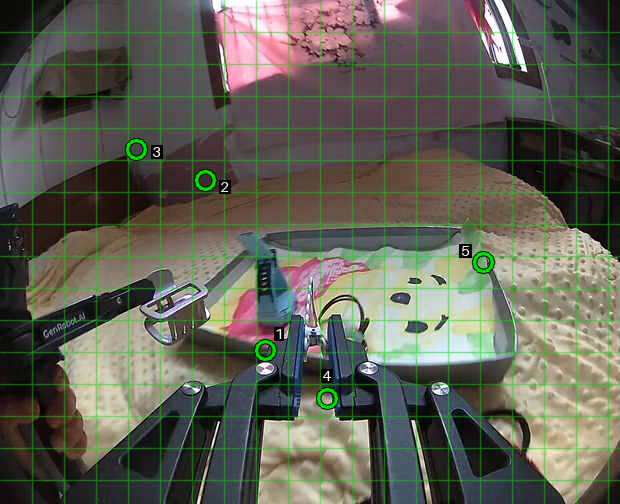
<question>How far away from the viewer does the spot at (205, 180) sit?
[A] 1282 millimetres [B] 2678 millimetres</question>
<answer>A</answer>
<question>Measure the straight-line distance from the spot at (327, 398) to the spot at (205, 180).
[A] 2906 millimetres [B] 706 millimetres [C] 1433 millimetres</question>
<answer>C</answer>
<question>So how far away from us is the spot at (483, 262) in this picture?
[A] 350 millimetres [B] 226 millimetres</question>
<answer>B</answer>
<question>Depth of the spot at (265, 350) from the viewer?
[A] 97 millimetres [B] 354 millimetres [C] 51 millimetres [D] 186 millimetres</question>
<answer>D</answer>
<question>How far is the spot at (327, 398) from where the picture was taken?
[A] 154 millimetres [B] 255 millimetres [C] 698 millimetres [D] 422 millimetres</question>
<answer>A</answer>
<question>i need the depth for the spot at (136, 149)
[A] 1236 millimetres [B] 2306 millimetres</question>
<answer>A</answer>
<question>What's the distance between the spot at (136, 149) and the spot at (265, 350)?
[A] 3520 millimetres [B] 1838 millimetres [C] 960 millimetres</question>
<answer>B</answer>
